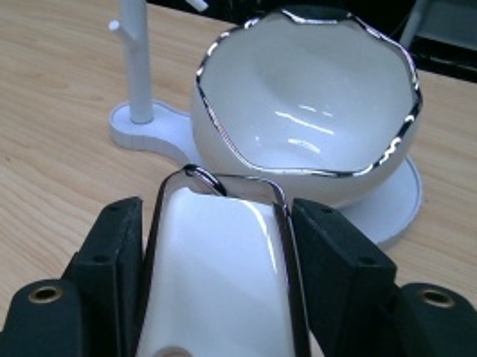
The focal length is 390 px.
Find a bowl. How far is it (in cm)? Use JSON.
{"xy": [305, 103], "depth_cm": 28.8}
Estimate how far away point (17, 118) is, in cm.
37.4
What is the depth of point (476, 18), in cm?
129.4
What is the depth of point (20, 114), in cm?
37.9
